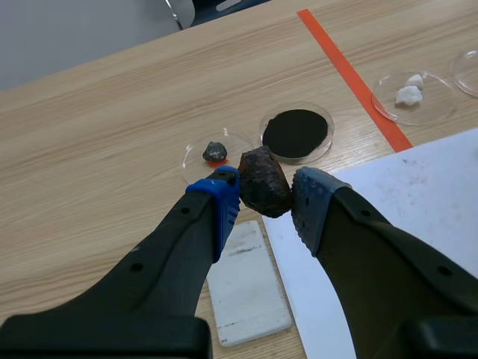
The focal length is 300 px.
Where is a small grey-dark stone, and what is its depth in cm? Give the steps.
Position in the image: (216, 152)
Opposite edges: (204, 152), (227, 152)
Apparent size = 227 - 204 = 23 px
True size: about 2.7 cm
Depth = focal length * true size / apparent size = 300 * 2.7 / 23 = 35.2 cm
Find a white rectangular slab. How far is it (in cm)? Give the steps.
Position in the image: (246, 281)
Opposite edges: (210, 294), (275, 272)
Apparent size = sqrt((275 - 210)^2 + (294 - 272)^2) = 69 px
True size: about 6.2 cm
Depth = focal length * true size / apparent size = 300 * 6.2 / 69 = 27.0 cm
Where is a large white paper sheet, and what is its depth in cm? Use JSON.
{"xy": [418, 179], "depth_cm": 29.1}
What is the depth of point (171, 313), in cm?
8.2
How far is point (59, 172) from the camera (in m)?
0.404
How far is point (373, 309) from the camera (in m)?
0.092
